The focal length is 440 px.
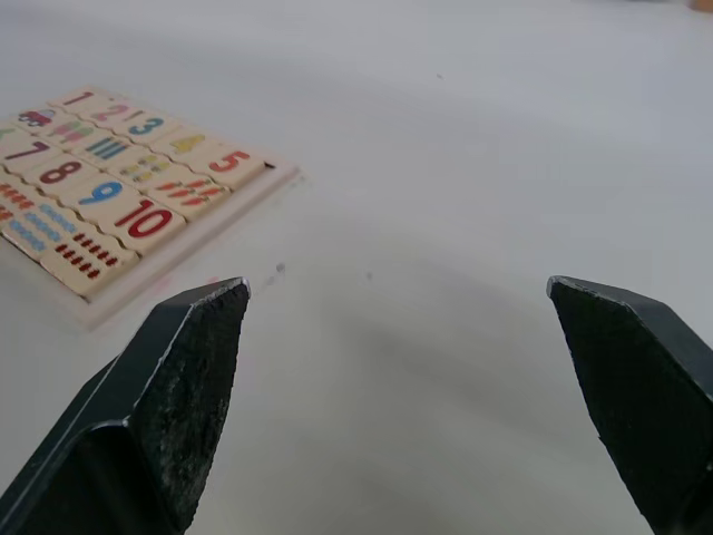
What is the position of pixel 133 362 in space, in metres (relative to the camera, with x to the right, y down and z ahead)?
(-0.032, 0.014, 0.062)

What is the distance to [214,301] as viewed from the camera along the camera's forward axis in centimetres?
8.1

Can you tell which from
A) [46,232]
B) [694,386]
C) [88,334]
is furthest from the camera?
[46,232]

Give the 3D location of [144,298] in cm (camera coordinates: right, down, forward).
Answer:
(-8.7, 1.5, 17.7)

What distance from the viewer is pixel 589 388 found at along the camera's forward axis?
0.09 metres

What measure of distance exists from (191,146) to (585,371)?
0.24 m

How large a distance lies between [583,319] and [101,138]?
27.8 centimetres

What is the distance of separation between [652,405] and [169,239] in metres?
0.19

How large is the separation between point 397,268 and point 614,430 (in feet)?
0.37

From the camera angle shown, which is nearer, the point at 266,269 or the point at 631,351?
the point at 631,351

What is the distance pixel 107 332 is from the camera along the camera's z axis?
16.5 cm

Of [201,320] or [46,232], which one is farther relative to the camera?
[46,232]

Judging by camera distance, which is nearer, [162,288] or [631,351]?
[631,351]

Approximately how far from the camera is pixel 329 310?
169 mm

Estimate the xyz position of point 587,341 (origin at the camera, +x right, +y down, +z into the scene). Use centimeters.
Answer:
(4.7, 1.6, 8.6)

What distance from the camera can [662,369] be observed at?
0.212ft

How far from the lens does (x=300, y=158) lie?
24.3 cm

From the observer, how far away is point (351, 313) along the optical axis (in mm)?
168

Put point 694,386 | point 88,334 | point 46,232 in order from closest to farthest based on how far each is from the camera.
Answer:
point 694,386, point 88,334, point 46,232

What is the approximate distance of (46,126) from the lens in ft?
0.89

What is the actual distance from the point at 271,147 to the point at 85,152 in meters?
0.11

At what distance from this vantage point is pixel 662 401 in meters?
0.07

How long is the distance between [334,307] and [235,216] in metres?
0.07
